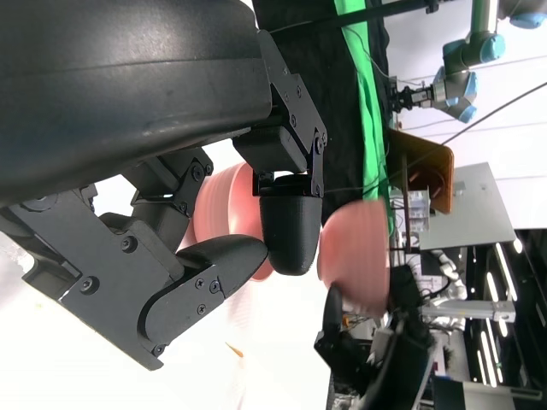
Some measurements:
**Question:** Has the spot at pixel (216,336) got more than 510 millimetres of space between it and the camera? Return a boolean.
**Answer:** False

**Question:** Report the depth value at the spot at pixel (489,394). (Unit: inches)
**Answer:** Approx. 173.2 inches.

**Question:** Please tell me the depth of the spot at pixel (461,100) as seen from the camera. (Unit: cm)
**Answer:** Approx. 131.6 centimetres.

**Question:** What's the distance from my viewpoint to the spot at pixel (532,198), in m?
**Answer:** Approx. 2.257 metres.

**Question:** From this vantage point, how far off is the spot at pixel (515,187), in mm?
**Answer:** Approx. 2246 millimetres.

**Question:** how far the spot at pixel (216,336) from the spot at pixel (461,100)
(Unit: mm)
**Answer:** Approx. 1359 millimetres.

